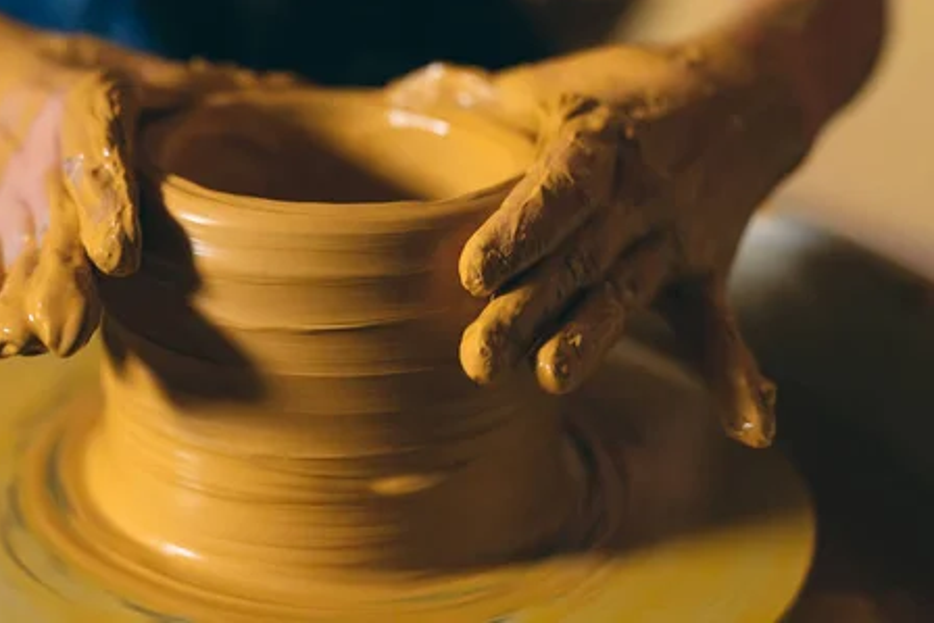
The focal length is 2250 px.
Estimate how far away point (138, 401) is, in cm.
75.6
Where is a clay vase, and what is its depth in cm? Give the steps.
Pixel: (317, 353)
Edges: (288, 94), (347, 578)
Size in the image = √((347 - 288)² + (578 - 94)²) = 488 px
Real size ≈ 16.0 cm
Depth = focal length · real size / size in the image = 2250 · 16.0 / 488 = 73.8 cm
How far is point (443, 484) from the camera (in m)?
0.741
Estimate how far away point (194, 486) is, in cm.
74.7
